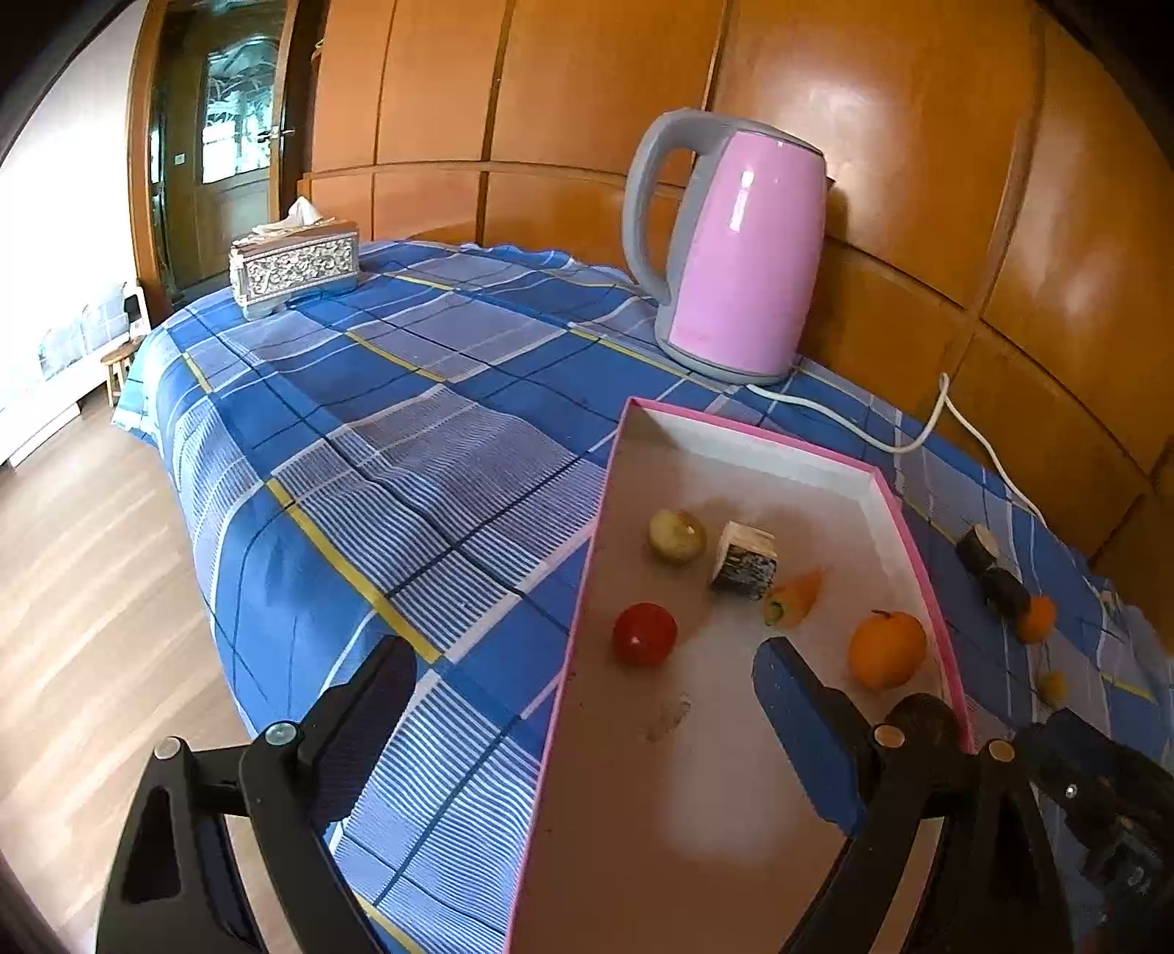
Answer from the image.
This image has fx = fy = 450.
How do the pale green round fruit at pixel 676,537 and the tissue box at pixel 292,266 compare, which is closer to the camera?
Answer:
pale green round fruit
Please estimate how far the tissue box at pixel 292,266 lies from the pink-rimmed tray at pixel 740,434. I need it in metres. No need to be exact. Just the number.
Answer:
0.53
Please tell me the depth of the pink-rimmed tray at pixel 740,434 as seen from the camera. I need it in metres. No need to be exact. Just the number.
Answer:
0.28
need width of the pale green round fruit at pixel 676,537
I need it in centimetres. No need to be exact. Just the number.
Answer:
3
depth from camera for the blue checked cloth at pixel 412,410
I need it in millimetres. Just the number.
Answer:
294
